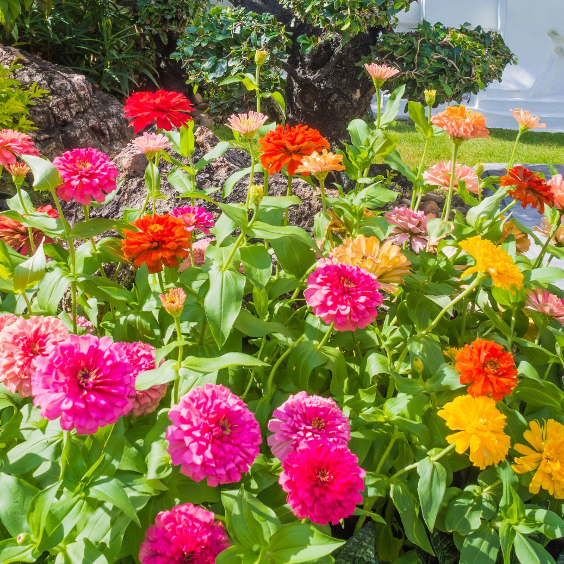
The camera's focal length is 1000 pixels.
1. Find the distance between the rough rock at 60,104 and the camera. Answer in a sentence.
The depth is 251.2 centimetres.
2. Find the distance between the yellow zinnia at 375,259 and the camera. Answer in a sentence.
The depth is 107.3 centimetres.
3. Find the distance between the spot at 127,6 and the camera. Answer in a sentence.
The depth is 316.2 centimetres.
